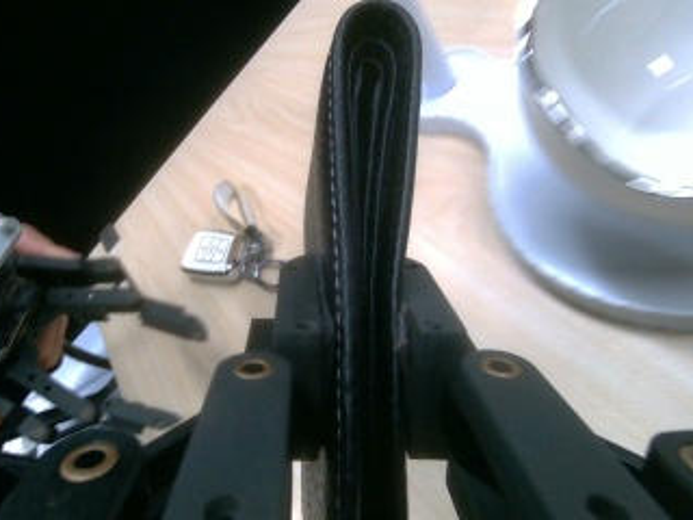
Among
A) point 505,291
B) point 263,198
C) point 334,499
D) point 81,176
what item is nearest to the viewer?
point 334,499

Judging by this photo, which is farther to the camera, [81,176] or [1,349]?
[81,176]

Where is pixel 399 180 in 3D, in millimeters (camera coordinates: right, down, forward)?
(10, -15, 88)

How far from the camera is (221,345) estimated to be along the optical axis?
0.325 m

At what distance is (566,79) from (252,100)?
0.331 metres

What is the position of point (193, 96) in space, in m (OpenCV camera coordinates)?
(-0.196, -0.209, 0.586)

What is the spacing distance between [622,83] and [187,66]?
19.52 inches

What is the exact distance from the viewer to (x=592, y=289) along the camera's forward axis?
20.6cm

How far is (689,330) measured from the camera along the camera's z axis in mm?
191

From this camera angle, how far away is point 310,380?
0.078 meters

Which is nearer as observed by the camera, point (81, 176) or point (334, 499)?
point (334, 499)

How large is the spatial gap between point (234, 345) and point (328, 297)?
24.8 centimetres

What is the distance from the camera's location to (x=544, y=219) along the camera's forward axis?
23.0 cm

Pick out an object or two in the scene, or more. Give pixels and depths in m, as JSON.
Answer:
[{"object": "big round white bowl", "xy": [646, 120], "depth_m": 0.225}, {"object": "black folded leather wallet", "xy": [367, 163], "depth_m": 0.089}, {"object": "light wooden table", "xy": [165, 215], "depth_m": 0.453}]

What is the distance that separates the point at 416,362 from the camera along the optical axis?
3.07 inches

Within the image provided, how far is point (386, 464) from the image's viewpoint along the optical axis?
81 mm

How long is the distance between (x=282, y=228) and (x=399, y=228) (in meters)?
0.269

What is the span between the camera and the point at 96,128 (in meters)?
0.539
